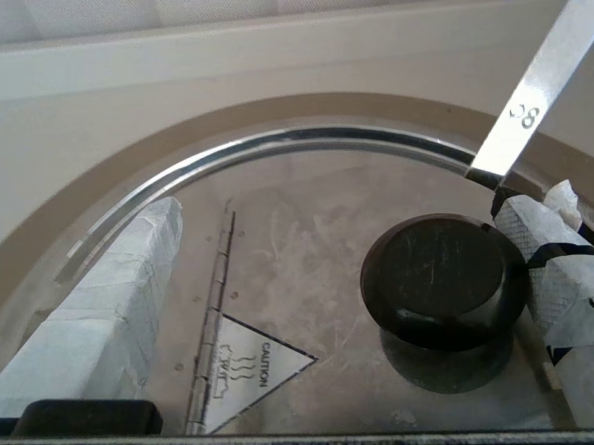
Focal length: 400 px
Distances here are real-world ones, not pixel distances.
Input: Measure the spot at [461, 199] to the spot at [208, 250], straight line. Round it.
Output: The direct distance between the spot at [461, 199] and the spot at [208, 250] works out to 11 cm.
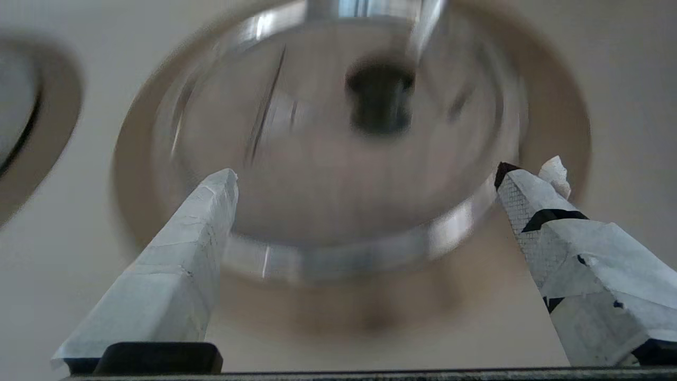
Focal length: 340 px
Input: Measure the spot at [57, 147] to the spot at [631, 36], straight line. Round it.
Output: The direct distance between the spot at [57, 147] and the spot at [631, 36] works out to 42 cm.
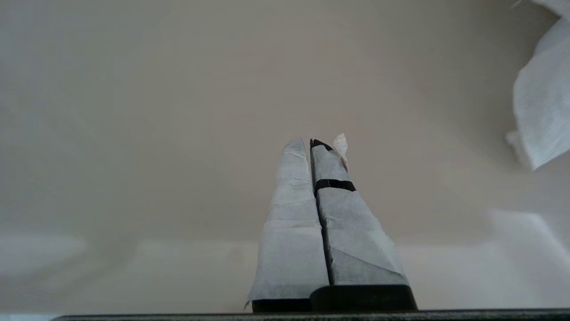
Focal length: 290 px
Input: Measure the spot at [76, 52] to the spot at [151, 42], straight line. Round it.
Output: The direct distance between the spot at [76, 52] and the spot at [151, 42] works out to 6 cm.
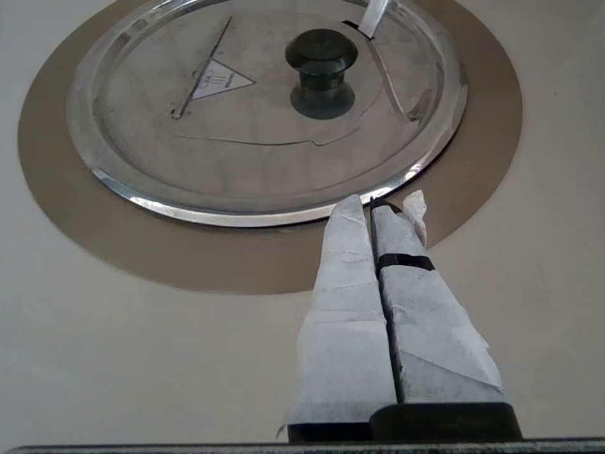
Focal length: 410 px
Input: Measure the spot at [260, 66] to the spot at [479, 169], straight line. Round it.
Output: The direct distance between the spot at [260, 66] and the spot at [479, 169] works out to 16 cm.
